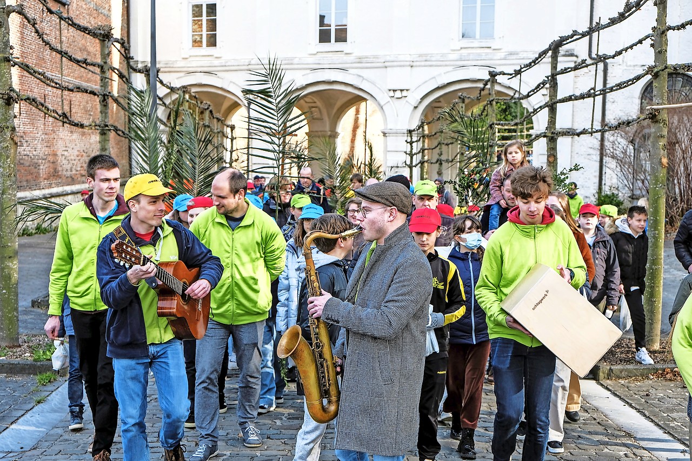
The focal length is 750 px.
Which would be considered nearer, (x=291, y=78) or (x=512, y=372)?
(x=512, y=372)

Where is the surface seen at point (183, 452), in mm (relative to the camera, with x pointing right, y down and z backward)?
(-1122, 1530, -5168)

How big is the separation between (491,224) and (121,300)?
13.7 feet

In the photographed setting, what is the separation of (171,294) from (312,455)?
4.95 feet

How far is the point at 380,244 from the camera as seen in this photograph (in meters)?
3.95

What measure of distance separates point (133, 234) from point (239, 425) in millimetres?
2005

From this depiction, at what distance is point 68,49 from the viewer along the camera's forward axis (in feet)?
76.2

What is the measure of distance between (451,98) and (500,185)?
23.7 m

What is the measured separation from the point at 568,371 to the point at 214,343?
2.77 m

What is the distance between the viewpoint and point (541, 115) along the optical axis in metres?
24.9

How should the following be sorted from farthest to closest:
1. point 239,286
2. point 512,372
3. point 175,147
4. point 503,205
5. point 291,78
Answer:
point 291,78 > point 175,147 > point 503,205 > point 239,286 > point 512,372

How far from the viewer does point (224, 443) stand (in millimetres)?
5895

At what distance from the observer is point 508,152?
23.4 ft

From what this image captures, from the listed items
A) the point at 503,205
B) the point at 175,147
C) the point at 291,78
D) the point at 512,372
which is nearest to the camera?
the point at 512,372

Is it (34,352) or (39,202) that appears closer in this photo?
(34,352)

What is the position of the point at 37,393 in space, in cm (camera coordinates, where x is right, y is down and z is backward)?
(-297, 157, -722)

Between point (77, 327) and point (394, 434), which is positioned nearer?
point (394, 434)

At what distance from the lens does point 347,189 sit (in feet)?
39.5

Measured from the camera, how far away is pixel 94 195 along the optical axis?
548cm

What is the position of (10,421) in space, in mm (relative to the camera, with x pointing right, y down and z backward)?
(-2843, 1622, -6359)

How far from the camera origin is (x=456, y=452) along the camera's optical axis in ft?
19.0

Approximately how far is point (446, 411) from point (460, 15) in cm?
2057

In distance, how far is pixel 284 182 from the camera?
9547 millimetres
